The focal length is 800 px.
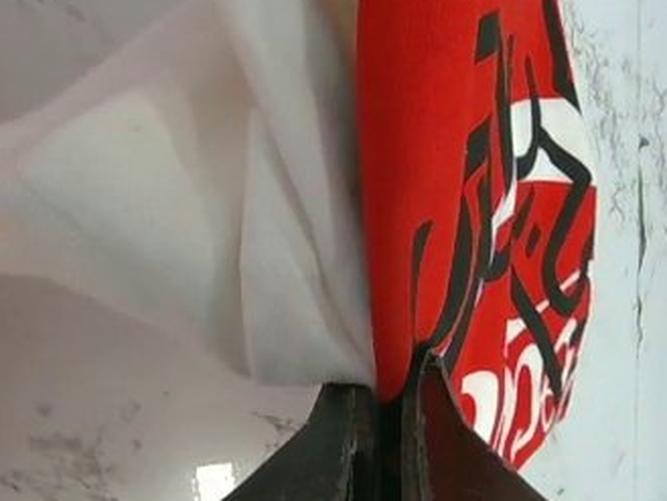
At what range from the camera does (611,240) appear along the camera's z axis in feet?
1.153

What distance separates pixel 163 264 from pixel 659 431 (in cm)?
33.9

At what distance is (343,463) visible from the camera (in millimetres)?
89

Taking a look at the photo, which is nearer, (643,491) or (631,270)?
(631,270)

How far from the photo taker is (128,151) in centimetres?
12.8

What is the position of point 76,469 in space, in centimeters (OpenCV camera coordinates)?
(-7.8, 6.7, 24.9)

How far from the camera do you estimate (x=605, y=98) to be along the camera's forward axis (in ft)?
1.100

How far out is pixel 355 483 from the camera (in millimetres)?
84

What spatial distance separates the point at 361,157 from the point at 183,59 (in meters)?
0.035

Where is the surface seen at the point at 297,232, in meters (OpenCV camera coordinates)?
(-0.005, -0.003, 0.124)

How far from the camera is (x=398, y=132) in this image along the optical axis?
11.6 cm

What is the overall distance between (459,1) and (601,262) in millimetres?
261

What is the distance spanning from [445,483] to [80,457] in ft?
0.634

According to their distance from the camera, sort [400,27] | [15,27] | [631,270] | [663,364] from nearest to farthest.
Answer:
[400,27] → [15,27] → [631,270] → [663,364]

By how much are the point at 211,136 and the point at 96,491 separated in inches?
6.46

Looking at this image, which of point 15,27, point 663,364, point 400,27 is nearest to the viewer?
point 400,27

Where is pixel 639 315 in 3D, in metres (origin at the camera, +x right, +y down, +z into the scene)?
(0.147, 0.031, 0.370)

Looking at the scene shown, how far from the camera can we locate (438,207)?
0.123 metres

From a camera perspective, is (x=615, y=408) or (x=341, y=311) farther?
(x=615, y=408)

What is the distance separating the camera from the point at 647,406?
385mm

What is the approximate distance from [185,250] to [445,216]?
4.2cm

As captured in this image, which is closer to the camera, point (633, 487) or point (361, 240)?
point (361, 240)

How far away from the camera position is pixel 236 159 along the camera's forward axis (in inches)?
5.11
